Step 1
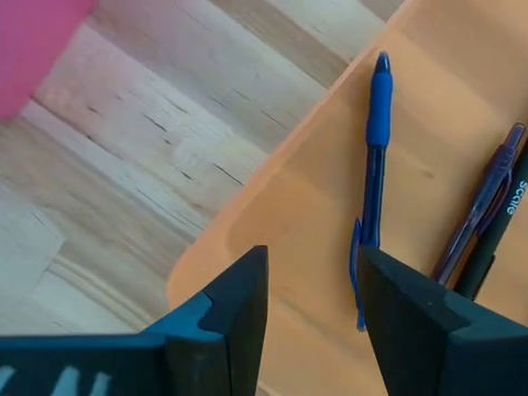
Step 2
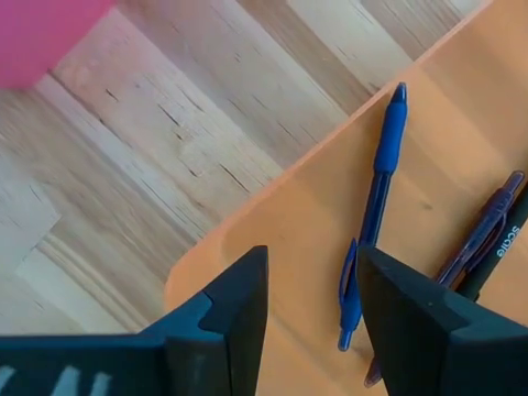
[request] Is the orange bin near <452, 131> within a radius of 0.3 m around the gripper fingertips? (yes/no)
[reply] yes
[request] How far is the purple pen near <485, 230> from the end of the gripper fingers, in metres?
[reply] Around 0.130 m to the purple pen near <485, 230>.
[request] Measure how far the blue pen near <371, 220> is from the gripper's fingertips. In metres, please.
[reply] 0.087 m, roughly.
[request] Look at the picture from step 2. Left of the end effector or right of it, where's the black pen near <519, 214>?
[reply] Right, no doubt.
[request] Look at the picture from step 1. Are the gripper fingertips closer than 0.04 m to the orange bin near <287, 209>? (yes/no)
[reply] no
